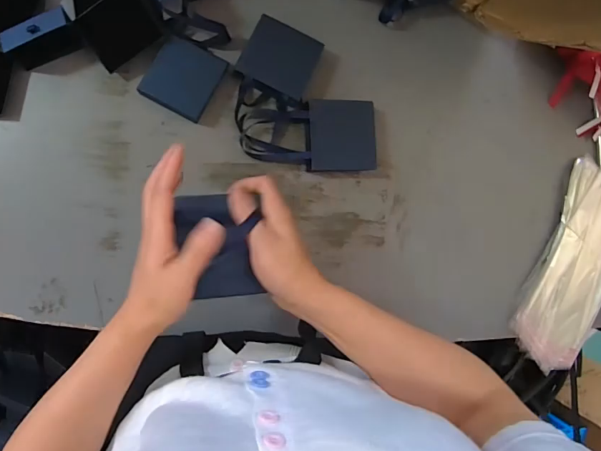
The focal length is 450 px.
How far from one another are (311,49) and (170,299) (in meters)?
0.38

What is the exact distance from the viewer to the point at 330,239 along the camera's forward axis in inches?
23.86

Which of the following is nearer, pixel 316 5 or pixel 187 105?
pixel 187 105

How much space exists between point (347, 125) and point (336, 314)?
0.901 feet

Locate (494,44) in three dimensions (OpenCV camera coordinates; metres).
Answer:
(0.334, -0.290, 0.646)

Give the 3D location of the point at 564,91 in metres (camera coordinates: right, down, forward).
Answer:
(0.496, -0.233, 0.683)

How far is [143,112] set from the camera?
1.738 feet

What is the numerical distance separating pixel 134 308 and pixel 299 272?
13.8 centimetres

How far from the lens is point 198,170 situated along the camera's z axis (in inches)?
21.90

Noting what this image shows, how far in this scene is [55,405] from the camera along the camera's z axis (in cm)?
30.9

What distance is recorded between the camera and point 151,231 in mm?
345

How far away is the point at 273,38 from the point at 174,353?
399mm

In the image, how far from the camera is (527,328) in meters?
0.69

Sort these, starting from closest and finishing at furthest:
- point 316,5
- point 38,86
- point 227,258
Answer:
1. point 227,258
2. point 38,86
3. point 316,5

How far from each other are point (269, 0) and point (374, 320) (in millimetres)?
441

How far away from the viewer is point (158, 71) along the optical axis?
50.7 cm

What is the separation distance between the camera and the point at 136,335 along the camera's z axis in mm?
328

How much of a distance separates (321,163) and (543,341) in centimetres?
53.2

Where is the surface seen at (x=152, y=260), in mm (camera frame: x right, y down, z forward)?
(-115, 28, 334)

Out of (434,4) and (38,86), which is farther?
(434,4)

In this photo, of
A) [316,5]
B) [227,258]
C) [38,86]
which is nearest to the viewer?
[227,258]

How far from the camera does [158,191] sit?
0.34 meters
